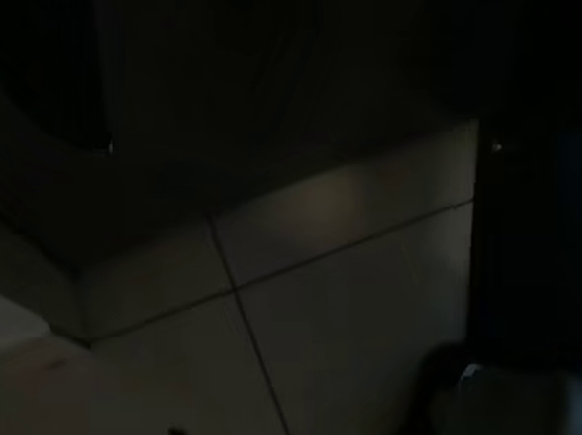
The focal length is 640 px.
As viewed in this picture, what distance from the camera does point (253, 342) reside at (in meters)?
0.63

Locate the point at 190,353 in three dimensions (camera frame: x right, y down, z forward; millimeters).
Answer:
(-100, 134, 626)

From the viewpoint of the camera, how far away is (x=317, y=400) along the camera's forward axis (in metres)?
0.61

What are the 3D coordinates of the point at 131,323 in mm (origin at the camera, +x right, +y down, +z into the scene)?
(-161, 105, 628)

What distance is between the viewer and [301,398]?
2.001 feet

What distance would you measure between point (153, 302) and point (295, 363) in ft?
0.50

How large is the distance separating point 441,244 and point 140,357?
31.7cm

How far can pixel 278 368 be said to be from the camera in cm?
61.8

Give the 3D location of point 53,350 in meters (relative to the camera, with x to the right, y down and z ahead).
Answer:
(-0.230, 0.129, 0.602)

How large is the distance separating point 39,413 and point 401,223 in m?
0.40

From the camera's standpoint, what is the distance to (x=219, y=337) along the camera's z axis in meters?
0.63

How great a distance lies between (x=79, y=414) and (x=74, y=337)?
7.6 cm

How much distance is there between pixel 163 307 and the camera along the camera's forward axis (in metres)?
0.63

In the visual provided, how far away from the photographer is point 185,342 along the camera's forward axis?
24.72 inches

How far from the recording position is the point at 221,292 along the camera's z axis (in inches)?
24.99

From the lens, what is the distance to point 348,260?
635 mm
